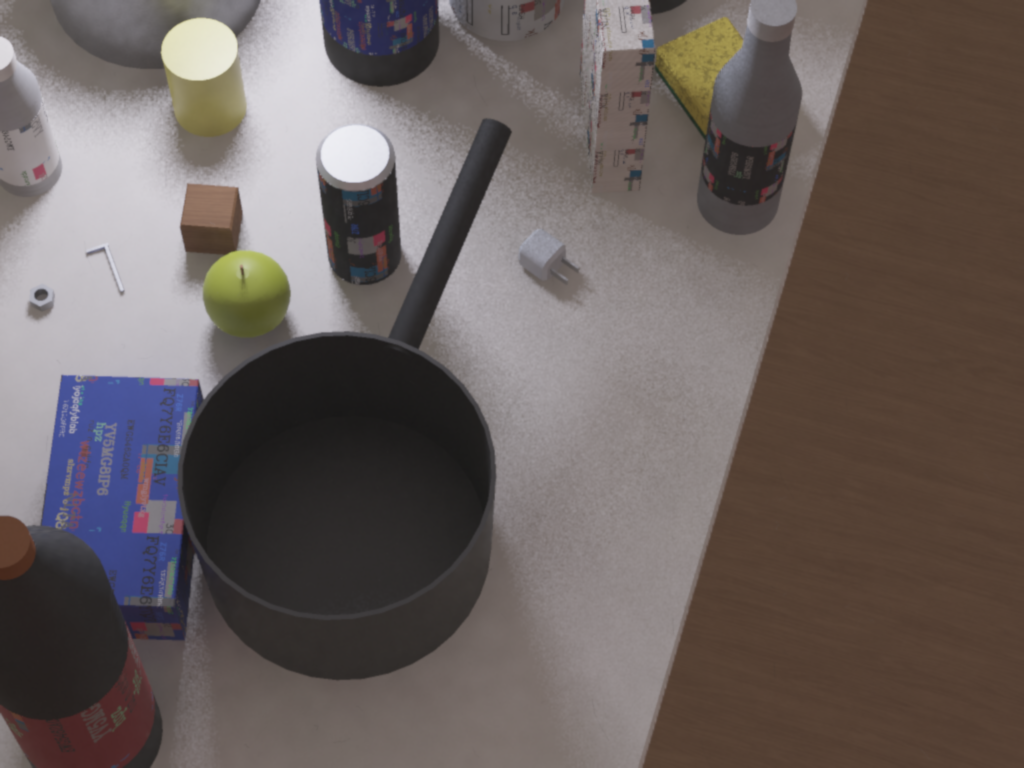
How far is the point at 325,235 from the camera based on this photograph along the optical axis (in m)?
1.568

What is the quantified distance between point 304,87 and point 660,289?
1.028ft

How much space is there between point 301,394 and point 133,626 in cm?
19.1

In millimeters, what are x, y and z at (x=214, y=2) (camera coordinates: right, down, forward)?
(-218, -279, 1640)

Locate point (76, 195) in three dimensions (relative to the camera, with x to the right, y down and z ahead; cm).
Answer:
(-31.7, -13.7, 163.0)

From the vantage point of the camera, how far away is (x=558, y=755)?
4.721ft

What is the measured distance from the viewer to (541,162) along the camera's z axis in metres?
1.647

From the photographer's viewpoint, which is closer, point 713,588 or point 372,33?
point 372,33

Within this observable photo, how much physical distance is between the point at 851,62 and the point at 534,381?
1396 mm

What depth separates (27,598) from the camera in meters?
1.189

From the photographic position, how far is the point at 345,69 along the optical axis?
1671 millimetres

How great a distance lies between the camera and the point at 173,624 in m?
1.446

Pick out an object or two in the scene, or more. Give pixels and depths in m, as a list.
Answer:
- box (127,490): 1.457 m
- plug (544,256): 1.581 m

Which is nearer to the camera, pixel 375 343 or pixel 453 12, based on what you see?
pixel 375 343

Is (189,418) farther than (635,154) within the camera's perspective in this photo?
No

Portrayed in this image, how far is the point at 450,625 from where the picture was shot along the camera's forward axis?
145.6 centimetres

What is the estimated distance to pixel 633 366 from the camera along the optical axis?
1.570 m

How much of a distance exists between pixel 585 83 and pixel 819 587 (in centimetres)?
102.5
